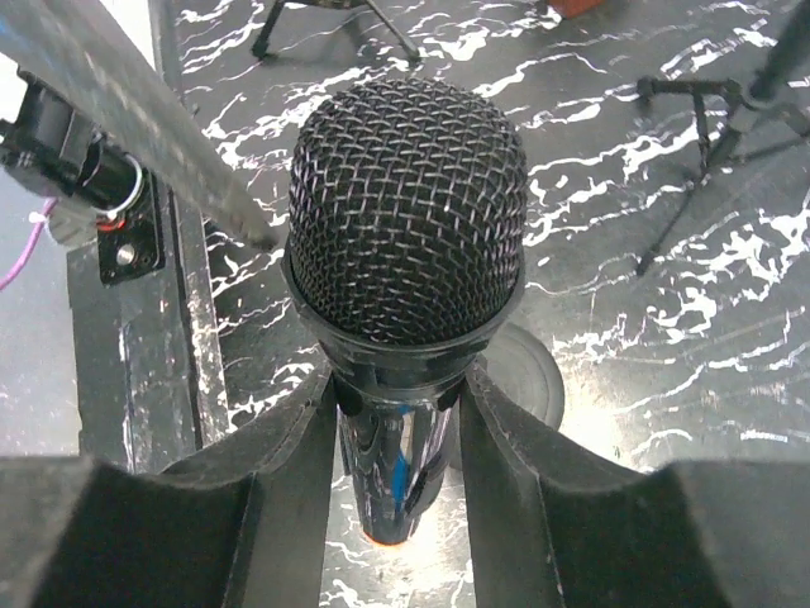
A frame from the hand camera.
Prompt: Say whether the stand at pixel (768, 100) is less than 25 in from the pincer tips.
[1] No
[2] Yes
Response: 2

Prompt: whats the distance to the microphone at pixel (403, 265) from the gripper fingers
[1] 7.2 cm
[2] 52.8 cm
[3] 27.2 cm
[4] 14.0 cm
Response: 1

